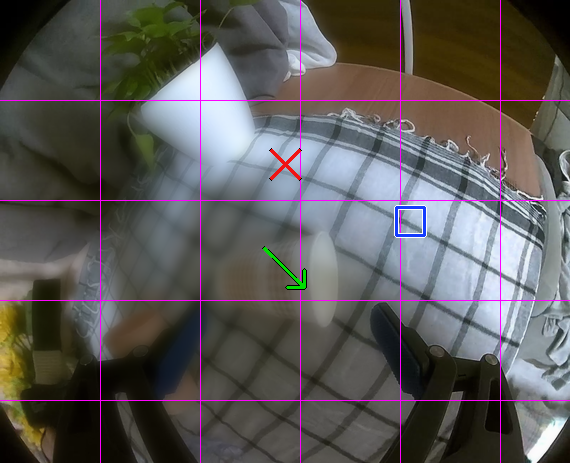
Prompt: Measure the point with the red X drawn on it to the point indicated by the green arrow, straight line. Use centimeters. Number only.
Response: 17.5

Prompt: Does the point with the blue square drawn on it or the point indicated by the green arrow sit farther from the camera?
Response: point with the blue square drawn on it

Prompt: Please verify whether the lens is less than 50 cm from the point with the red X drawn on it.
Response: yes

